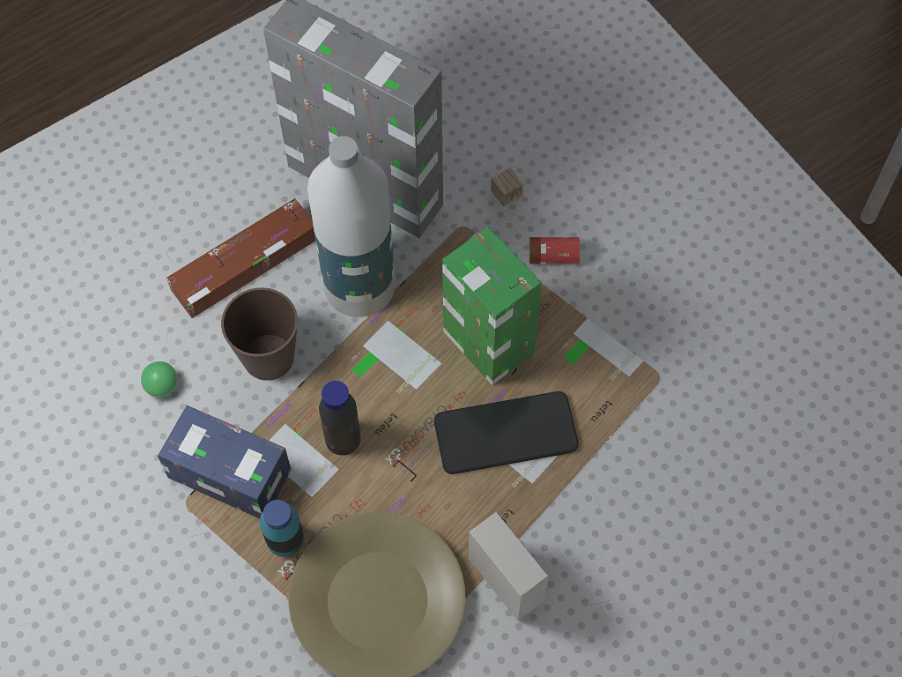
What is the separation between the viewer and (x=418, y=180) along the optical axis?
1.823 m

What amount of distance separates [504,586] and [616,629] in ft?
0.471

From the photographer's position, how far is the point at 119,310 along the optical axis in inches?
74.82

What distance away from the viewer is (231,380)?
1.860 m

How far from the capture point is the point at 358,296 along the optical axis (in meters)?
1.845

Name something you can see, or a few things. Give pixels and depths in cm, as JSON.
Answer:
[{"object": "bottle", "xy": [339, 419], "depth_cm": 172.6}, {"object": "battery", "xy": [554, 250], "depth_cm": 190.0}]

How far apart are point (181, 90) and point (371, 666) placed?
808 mm

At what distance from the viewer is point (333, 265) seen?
1.788 meters

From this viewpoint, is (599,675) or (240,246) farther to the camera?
(240,246)

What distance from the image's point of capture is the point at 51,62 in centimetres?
305.0

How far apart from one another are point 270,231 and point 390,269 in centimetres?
17.0

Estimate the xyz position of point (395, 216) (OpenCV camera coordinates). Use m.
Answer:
(-0.069, -0.151, 1.929)

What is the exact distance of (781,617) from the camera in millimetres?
1734

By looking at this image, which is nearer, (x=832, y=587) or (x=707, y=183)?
(x=832, y=587)

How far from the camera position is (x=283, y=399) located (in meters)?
1.849

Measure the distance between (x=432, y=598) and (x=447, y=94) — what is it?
2.226 ft

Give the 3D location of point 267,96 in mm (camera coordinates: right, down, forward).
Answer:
(-240, -316, 2034)

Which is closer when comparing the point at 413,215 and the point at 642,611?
the point at 642,611
